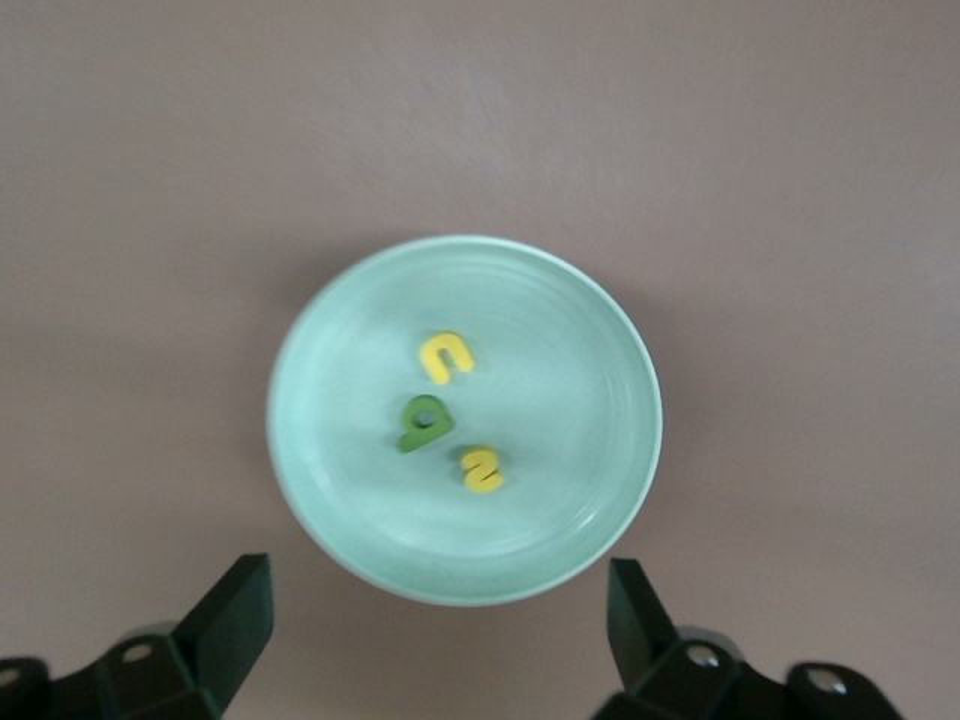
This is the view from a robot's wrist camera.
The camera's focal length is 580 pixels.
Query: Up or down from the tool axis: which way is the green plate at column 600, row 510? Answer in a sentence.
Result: In the gripper's frame, the vertical direction toward the green plate at column 600, row 510 is down.
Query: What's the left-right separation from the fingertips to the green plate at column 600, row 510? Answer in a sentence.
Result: For the fingers to line up with the green plate at column 600, row 510, the hand should shift 75 mm to the right.
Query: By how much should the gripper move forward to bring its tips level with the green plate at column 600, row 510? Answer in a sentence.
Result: Along the gripper's pointing direction, the green plate at column 600, row 510 lies ahead of the fingertips by 145 mm.
